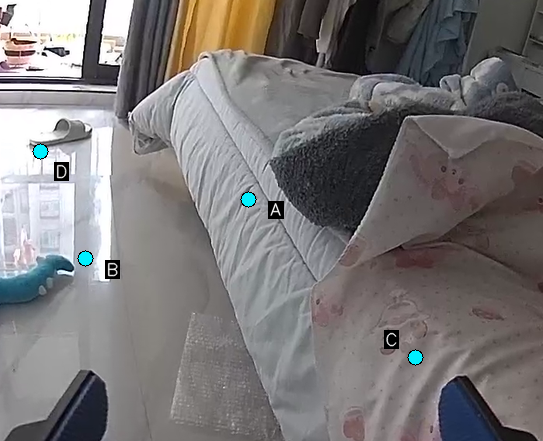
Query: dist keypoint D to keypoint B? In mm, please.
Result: 657
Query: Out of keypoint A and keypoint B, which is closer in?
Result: keypoint A
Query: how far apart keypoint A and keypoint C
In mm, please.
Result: 399
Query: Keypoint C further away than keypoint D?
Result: no
